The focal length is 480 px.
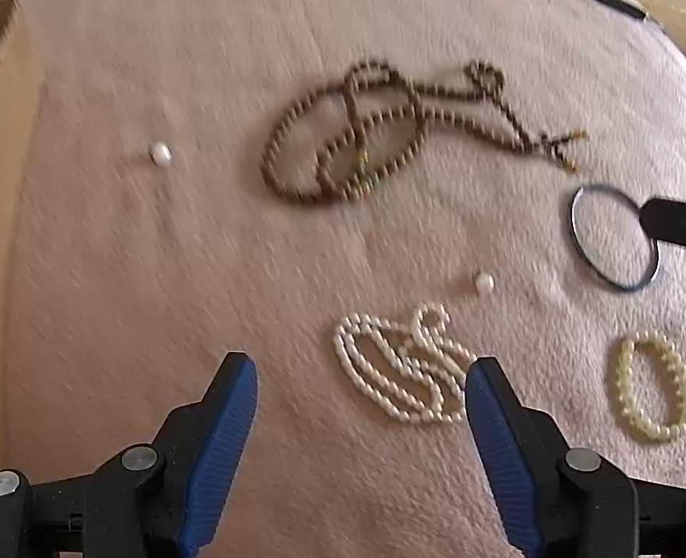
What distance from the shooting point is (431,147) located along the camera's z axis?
0.249m

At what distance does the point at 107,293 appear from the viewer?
0.611 ft

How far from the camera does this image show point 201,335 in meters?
0.187

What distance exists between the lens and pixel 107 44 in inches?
9.68

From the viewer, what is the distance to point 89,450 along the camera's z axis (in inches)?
6.27

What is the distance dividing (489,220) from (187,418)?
187mm

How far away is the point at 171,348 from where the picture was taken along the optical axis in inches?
7.18

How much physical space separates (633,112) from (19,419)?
1.388ft

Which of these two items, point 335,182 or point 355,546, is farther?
point 335,182

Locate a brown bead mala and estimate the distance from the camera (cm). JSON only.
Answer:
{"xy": [355, 148], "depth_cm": 23.8}

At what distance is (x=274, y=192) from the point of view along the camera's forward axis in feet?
0.722

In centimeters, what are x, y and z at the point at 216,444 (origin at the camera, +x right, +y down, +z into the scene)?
(-2.5, 3.2, 8.8)

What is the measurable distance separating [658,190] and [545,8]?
0.199 m

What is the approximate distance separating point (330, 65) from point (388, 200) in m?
0.099

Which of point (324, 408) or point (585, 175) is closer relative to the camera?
point (324, 408)

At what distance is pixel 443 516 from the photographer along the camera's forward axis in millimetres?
172

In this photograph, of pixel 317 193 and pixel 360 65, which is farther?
pixel 360 65

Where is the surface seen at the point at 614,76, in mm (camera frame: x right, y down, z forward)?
(221, -161, 320)

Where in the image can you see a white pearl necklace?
(401, 374)
